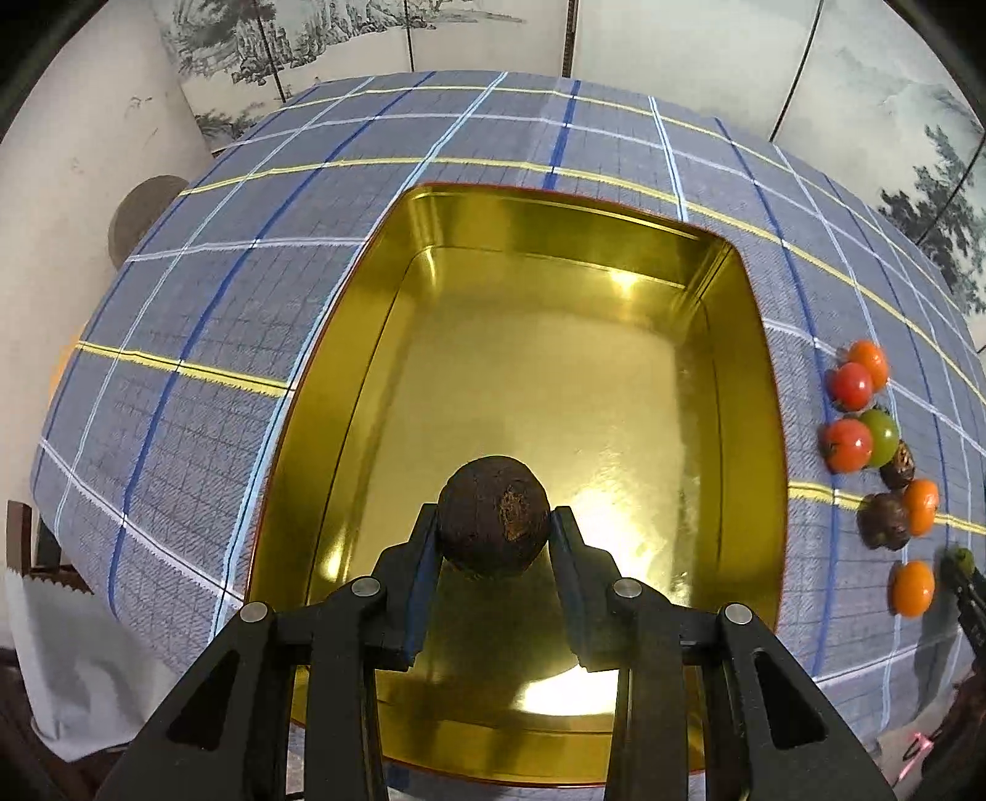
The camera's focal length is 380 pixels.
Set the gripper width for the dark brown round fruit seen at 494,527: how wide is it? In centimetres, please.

Probably around 3.2 centimetres.

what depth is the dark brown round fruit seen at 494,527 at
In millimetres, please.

Roughly 102 millimetres from the viewpoint.

